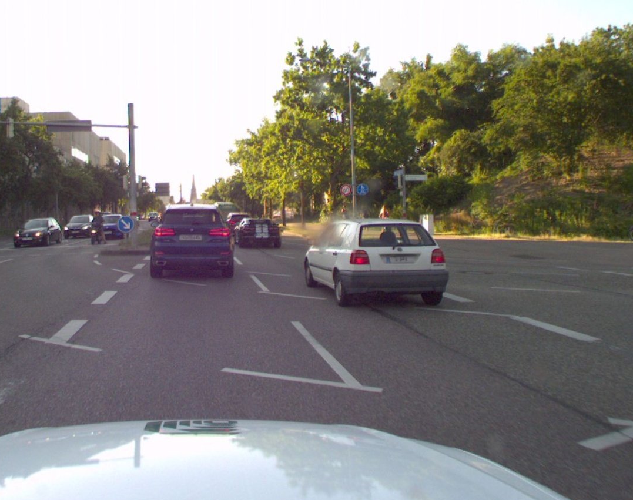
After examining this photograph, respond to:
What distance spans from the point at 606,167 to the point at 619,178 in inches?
135

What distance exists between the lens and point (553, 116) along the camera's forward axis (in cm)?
3499

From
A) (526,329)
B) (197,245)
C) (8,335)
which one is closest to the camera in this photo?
(8,335)

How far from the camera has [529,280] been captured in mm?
13757

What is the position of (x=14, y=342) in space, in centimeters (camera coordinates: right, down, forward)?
(-364, 113, 633)

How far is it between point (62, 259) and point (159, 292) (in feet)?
31.1

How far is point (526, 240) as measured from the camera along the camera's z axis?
2850cm

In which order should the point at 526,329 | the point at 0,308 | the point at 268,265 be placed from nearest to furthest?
1. the point at 526,329
2. the point at 0,308
3. the point at 268,265

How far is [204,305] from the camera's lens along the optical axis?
30.7ft

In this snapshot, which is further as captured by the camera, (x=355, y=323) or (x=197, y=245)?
(x=197, y=245)

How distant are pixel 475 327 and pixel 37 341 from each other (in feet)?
18.2

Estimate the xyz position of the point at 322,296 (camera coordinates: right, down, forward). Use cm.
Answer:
(-3, 81, 1069)

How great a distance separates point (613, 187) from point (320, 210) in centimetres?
4469

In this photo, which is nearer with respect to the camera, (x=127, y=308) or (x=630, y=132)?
(x=127, y=308)

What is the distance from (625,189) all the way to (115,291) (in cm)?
3075

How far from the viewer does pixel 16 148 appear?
42.3 meters

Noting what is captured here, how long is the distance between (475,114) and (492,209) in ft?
59.3

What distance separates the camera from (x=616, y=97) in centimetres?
3383

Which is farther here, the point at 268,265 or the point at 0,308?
the point at 268,265

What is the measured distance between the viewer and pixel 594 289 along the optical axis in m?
12.3

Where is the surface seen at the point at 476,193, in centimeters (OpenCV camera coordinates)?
(965, -372, 4017)

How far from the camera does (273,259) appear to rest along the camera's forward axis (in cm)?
1916

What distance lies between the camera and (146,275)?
13.4m
